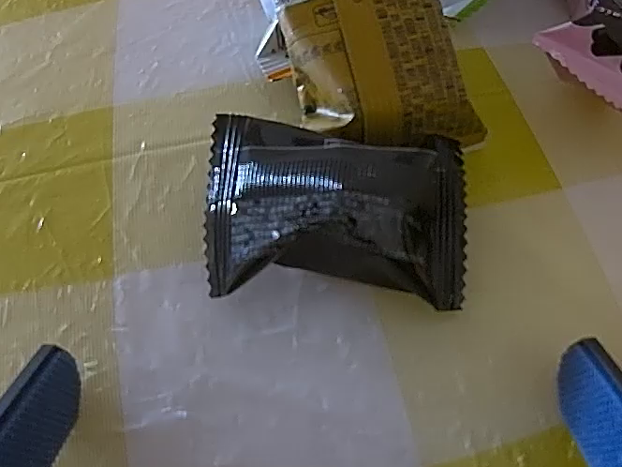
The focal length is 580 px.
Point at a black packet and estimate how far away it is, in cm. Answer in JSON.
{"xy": [293, 196], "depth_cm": 12.1}
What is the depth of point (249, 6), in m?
0.18
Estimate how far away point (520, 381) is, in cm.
11.3
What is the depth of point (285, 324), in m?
0.12
